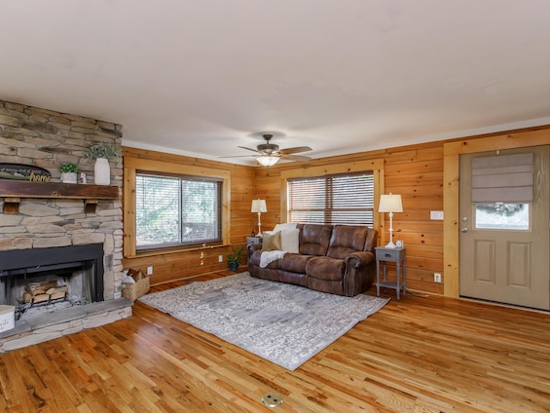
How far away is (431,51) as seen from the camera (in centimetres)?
212

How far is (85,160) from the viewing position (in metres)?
3.51

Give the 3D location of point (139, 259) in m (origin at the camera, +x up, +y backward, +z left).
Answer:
(-0.86, -4.84, 2.21)

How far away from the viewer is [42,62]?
2.19 metres

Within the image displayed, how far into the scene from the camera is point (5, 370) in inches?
92.7

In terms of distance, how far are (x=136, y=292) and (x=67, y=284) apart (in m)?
0.84

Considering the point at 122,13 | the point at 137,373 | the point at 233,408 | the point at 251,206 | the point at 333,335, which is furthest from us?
the point at 251,206

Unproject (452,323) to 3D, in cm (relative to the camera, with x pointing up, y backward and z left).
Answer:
(-131, -344, -198)

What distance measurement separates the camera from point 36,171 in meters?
3.07

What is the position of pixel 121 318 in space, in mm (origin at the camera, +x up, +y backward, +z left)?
(-1303, -3467, 1801)

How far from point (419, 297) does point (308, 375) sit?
2.76 meters

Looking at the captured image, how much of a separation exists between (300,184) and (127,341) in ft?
14.0

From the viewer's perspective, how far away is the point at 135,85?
2630mm

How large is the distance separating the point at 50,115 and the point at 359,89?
3261 millimetres

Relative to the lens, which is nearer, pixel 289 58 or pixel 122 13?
pixel 122 13

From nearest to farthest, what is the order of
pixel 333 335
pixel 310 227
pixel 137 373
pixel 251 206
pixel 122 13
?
pixel 122 13, pixel 137 373, pixel 333 335, pixel 310 227, pixel 251 206

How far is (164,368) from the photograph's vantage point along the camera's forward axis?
2.43m

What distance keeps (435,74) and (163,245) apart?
4581 millimetres

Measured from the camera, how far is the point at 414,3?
5.32 feet

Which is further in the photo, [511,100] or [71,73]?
[511,100]

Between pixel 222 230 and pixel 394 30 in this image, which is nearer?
pixel 394 30

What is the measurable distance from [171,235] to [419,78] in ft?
14.7

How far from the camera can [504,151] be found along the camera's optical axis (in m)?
4.03
